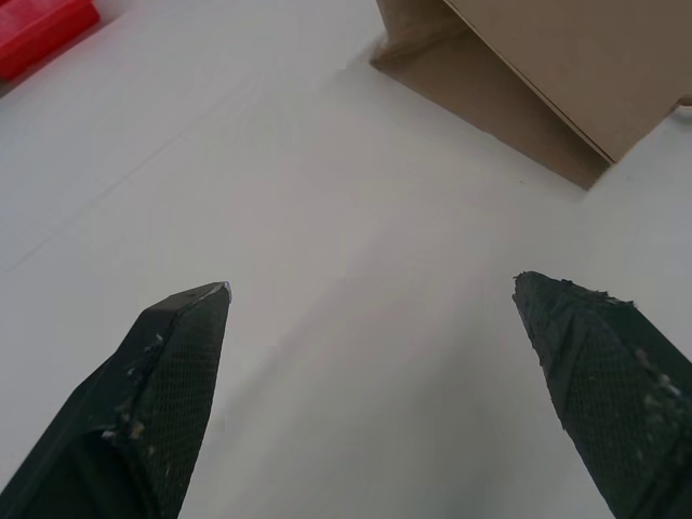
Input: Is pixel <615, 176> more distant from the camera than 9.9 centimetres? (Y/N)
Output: Y.
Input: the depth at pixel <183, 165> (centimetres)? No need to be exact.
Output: 26 centimetres.
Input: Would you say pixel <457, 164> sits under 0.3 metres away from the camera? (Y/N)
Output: Y.
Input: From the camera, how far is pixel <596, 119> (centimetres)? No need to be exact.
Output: 18 centimetres.
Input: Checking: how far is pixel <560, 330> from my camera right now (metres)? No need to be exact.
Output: 0.08 metres.
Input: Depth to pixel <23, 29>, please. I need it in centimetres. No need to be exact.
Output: 32 centimetres.
